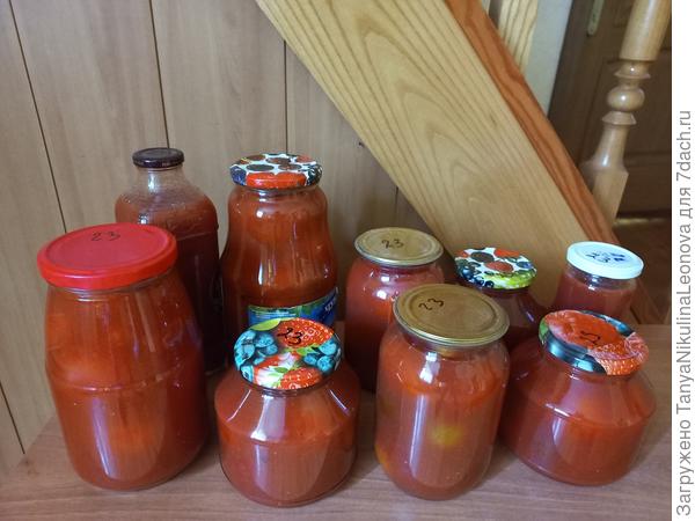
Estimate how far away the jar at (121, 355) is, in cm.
42.8
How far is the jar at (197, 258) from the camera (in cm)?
52.7
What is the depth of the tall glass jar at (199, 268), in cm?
52.7
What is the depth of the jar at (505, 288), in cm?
59.0
